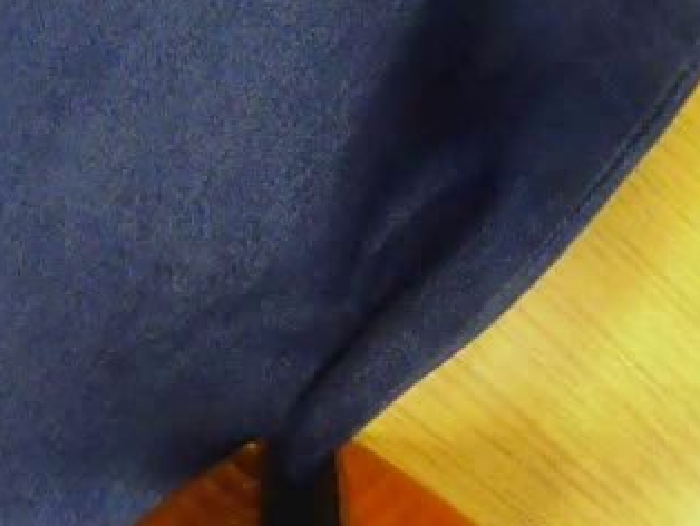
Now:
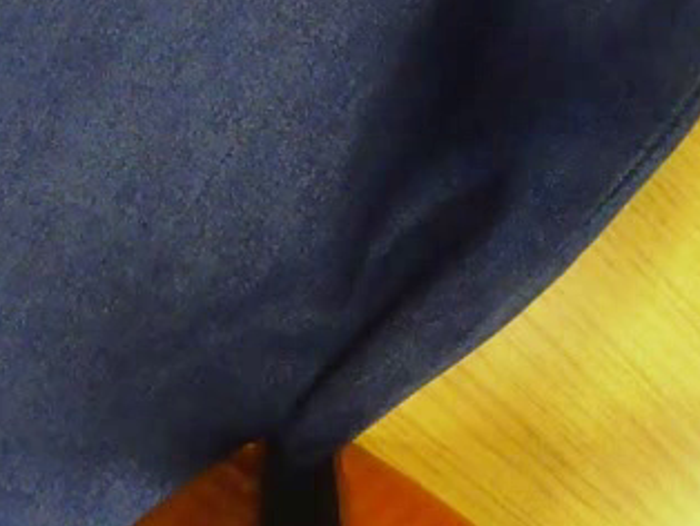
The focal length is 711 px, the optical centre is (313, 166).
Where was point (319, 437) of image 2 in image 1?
[320, 435]
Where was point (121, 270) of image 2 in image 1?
[118, 272]
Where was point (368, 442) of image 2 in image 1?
[369, 438]
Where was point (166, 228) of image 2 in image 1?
[162, 229]
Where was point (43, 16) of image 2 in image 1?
[40, 25]
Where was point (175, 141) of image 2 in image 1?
[170, 144]
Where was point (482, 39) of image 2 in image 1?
[467, 40]
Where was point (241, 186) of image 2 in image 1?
[236, 186]
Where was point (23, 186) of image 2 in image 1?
[21, 190]
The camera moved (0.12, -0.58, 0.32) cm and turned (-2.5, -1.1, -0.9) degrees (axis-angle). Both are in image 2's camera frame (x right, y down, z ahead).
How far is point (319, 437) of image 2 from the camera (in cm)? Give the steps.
In image 1: (320, 435)
Lens distortion: too large to triangulate
Depth ≈ 12.8 cm
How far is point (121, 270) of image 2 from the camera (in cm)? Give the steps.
In image 1: (118, 272)
Lens distortion: too large to triangulate
Depth ≈ 13.3 cm
